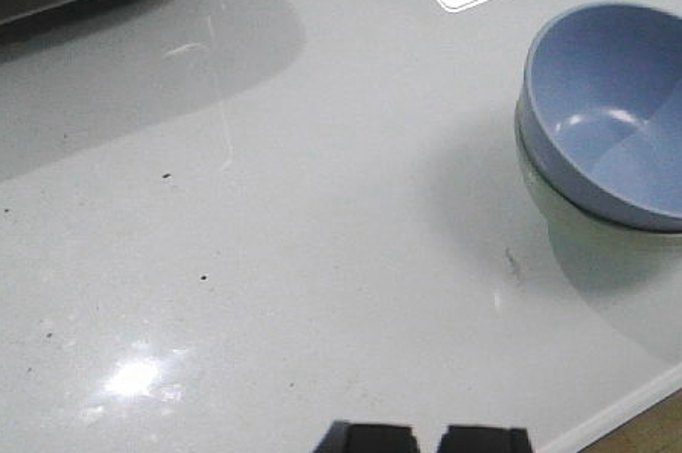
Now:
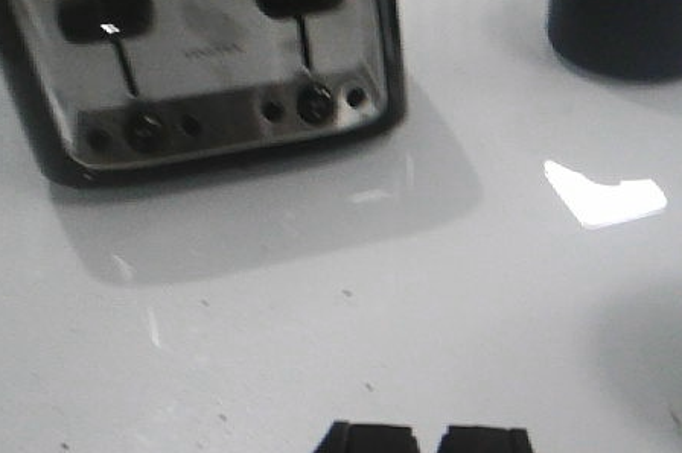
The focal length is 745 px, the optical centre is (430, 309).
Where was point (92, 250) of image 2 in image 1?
out of view
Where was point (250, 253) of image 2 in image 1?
[53, 141]
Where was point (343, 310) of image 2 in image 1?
[170, 195]
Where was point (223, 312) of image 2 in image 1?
[36, 216]
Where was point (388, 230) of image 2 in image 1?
[205, 93]
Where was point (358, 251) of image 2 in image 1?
[175, 123]
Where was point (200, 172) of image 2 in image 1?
out of view
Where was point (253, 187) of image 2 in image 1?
[41, 60]
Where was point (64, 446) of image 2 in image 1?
out of view
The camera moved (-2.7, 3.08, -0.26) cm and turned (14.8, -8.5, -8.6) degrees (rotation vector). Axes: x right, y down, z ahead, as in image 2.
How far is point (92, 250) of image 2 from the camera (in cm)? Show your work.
Same point in image 1: out of view, so can't triangulate
Estimated depth: about 48.5 cm
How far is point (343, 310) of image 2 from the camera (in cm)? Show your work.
Same point in image 1: (170, 195)
Lens distortion: small
Without the rotation = (170, 195) rotated by (-14.8, 8.5, 8.6) degrees = (296, 361)
Shift in y = 361 - 310 = 51 px
Pixels from centre = 361 - 309 = 52 px
Depth = (focal length * move down - pixels from centre * move ahead) / shift = (745 * 3.08 - 52 * (-0.26)) / 51 = (2294.6 - (-13.52)) / 51 = 2308.12 / 51 = 45.3 cm
